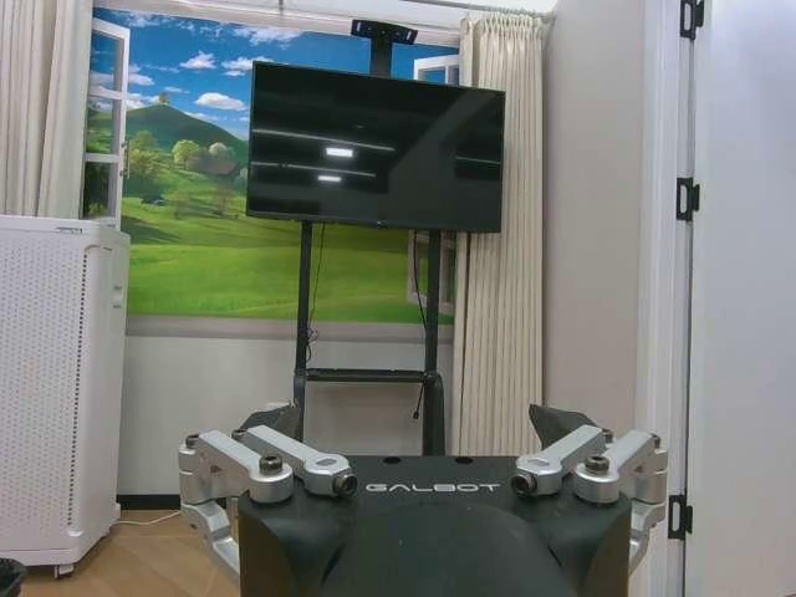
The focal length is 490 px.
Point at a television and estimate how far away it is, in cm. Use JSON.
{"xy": [373, 144], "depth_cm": 178.7}
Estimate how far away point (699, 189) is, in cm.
137.2
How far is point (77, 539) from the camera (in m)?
1.390
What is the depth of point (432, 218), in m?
1.827
